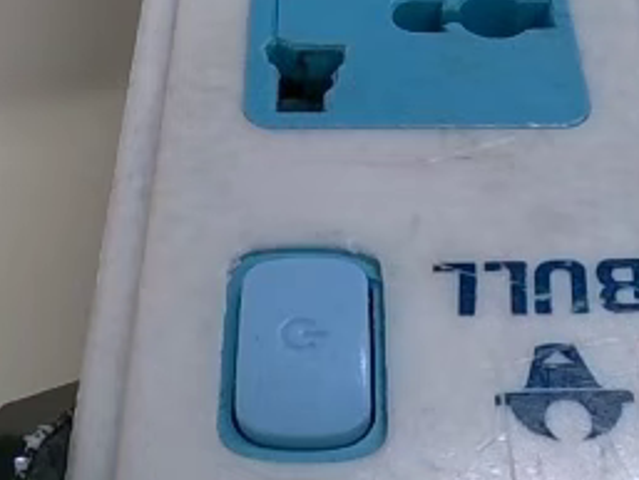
- What depth does the camera see the point at (630, 73) at in cm? Leave out the unit.
= 9.5
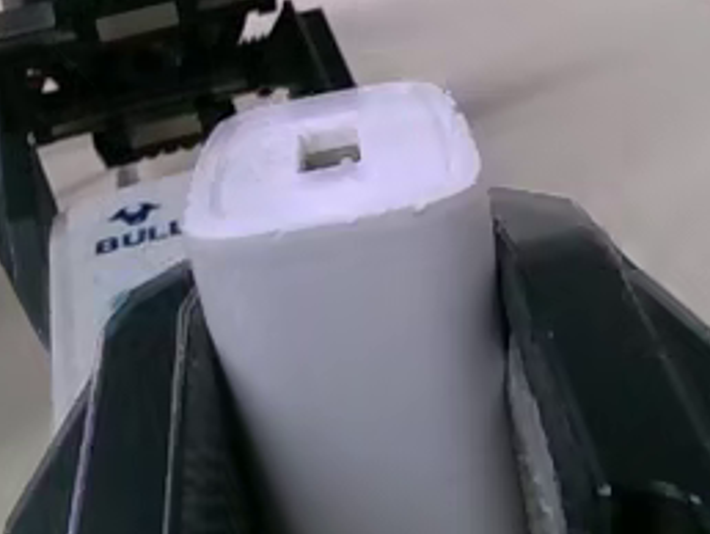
- What depth does the camera see the point at (238, 240) at in cm? Leave out the unit.
= 7.3
